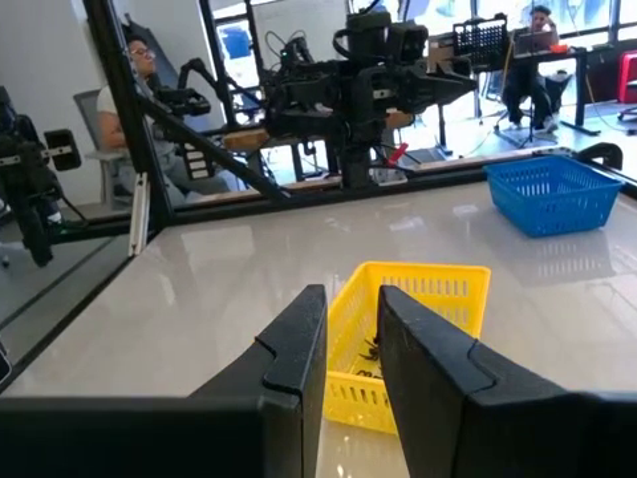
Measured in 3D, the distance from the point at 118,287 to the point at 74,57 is 3248 mm.
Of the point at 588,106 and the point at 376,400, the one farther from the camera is the point at 588,106.
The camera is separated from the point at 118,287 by 624 mm.
